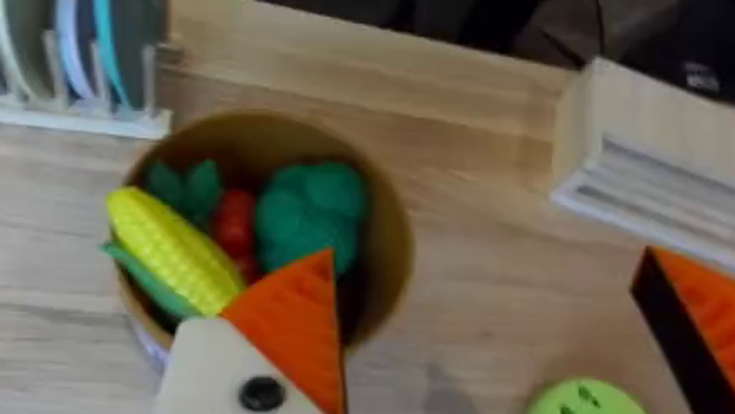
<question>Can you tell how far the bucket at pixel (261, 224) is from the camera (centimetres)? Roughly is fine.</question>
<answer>30 cm.</answer>
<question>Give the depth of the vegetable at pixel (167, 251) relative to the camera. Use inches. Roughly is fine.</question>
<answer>10 in.</answer>
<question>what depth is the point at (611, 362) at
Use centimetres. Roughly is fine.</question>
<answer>41 cm.</answer>
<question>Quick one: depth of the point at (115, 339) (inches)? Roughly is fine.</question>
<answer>13 in.</answer>
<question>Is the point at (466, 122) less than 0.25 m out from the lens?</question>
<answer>Nope.</answer>
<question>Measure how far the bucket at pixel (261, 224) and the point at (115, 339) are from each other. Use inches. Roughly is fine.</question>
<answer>4 in.</answer>
